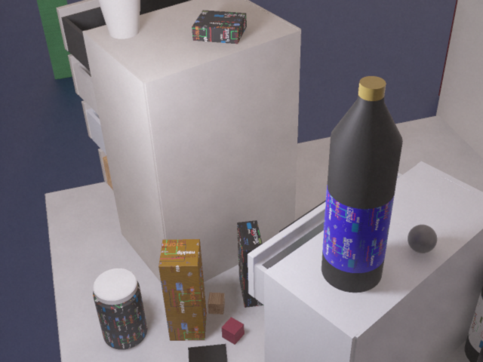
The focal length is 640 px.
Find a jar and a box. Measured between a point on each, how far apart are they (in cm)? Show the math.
Jar: pixel (120, 308), depth ≈ 116.5 cm
Box: pixel (219, 26), depth ≈ 112.2 cm
Difference across the image ≈ 53.1 cm
Depth difference = 116.5 - 112.2 = 4.3 cm
Distance = sqrt(difference across the image^2 + depth difference^2) = sqrt(53.1^2 + 4.3^2) = 53.3 cm
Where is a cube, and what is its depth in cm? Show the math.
Pixel: (216, 303)
Edge pixels: (216, 292), (216, 313)
Apparent size = 313 - 292 = 21 px
Actual size ≈ 4.0 cm
Depth = focal length * actual size / apparent size = 640 * 4.0 / 21 = 121.9 cm
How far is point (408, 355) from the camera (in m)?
1.033
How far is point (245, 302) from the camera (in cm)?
130.5
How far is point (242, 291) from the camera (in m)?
1.319
